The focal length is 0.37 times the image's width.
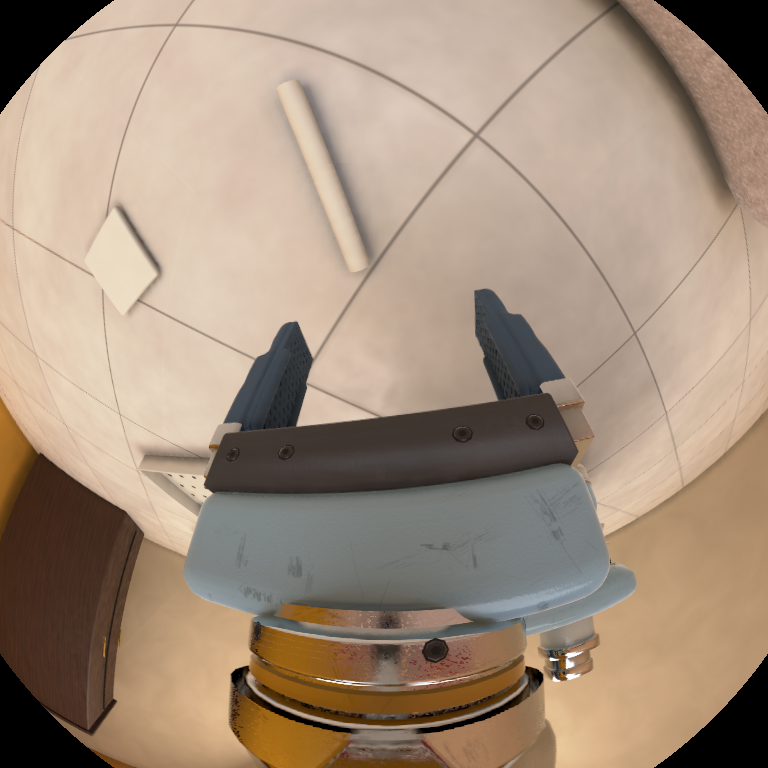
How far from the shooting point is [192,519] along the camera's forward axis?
2.974 ft

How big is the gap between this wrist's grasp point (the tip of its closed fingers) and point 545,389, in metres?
0.094

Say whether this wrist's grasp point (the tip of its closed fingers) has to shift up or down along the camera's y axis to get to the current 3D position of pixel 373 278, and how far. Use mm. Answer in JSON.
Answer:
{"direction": "up", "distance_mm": 79}

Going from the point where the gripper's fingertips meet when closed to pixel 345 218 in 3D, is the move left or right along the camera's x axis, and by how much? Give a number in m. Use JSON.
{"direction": "left", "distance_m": 0.036}

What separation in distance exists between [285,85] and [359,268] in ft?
0.638

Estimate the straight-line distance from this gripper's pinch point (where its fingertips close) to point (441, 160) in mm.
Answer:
185

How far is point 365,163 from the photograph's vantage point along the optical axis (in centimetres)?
20.2

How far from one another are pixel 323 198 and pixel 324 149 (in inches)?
1.84

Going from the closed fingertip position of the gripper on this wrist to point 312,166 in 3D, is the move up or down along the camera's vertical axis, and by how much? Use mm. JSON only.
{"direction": "up", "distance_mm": 154}

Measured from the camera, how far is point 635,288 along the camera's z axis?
0.858ft

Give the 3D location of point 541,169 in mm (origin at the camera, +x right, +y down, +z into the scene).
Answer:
(154, -210, 190)

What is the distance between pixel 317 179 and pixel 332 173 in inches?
0.55

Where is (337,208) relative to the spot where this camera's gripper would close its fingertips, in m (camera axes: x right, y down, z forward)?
(-0.043, -0.123, 0.063)

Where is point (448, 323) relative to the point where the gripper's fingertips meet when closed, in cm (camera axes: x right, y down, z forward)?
(7.3, -3.9, 16.8)

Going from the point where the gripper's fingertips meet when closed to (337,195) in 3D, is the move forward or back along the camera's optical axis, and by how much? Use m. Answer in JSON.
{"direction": "forward", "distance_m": 0.057}

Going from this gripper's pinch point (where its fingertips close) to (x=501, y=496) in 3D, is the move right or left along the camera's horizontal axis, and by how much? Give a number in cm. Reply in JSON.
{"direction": "right", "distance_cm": 2.0}

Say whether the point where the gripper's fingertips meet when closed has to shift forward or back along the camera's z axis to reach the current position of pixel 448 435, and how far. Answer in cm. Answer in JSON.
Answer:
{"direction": "back", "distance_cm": 8.8}

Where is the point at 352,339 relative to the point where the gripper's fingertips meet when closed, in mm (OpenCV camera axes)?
(-40, -22, 184)

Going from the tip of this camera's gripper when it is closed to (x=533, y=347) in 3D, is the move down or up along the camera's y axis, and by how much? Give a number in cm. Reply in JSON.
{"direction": "down", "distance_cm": 1.8}

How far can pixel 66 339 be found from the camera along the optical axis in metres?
0.306
